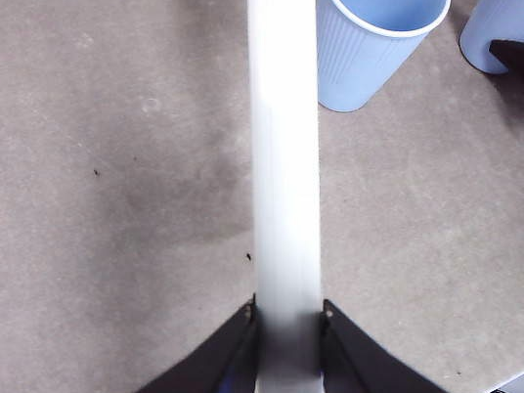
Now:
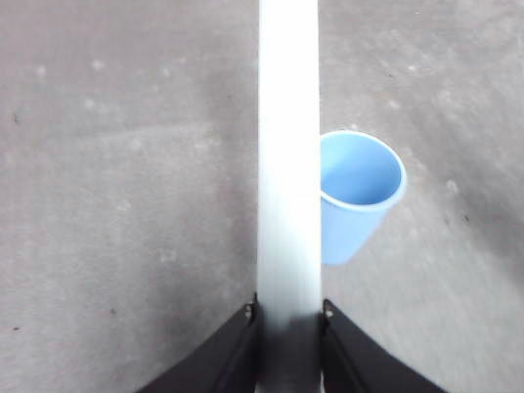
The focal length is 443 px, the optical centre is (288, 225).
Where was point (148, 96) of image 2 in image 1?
out of view
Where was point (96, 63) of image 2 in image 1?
out of view
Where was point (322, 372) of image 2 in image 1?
on the gripper
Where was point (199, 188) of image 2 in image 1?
[177, 16]
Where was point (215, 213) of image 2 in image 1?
[201, 49]
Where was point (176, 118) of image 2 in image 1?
out of view
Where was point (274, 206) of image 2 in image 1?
moved
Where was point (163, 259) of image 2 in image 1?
[146, 109]
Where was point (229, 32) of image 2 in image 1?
out of view
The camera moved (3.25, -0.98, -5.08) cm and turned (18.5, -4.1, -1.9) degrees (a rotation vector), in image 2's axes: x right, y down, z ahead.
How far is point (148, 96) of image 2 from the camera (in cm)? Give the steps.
In image 1: out of view, so can't triangulate
Estimated depth ≈ 53.1 cm
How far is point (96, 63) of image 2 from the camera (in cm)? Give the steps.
In image 1: out of view, so can't triangulate
Estimated depth ≈ 55.4 cm
